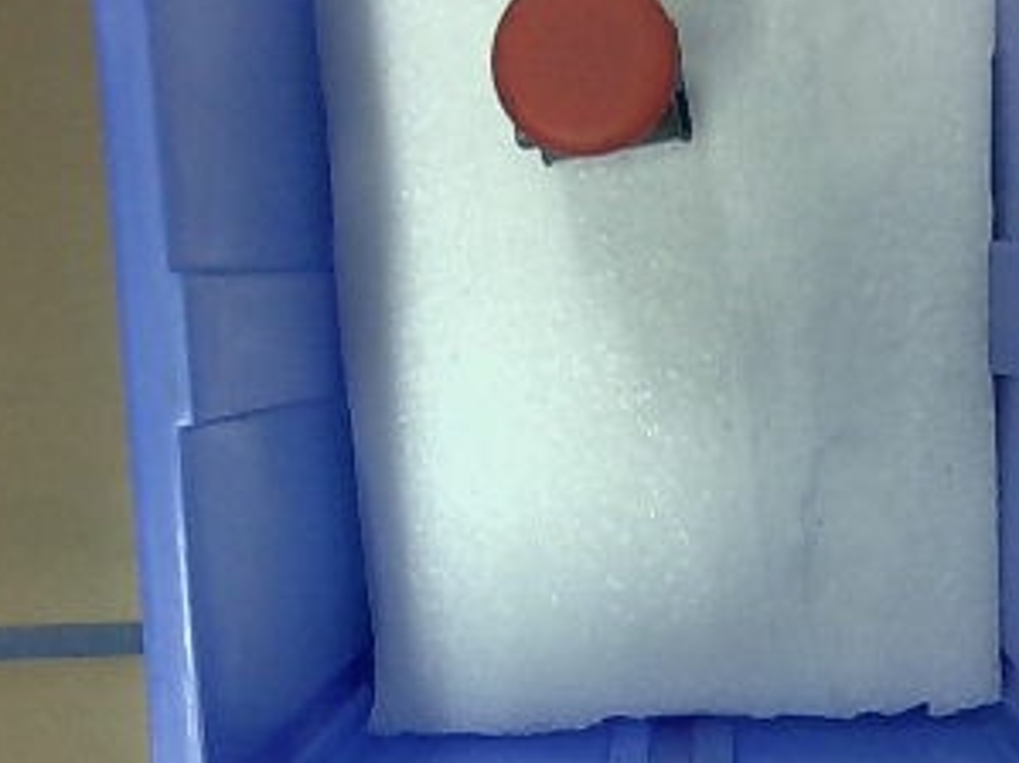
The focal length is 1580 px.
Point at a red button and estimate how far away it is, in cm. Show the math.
Position in the image: (587, 56)
Endpoints: (492, 59), (676, 59)
Size in the image = 676 - 492 = 184 px
Physical size ≈ 3.8 cm
Distance = focal length · physical size / size in the image = 1580 · 3.8 / 184 = 32.6 cm
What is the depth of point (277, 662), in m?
0.362
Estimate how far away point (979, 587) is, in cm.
41.0
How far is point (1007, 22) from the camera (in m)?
0.379
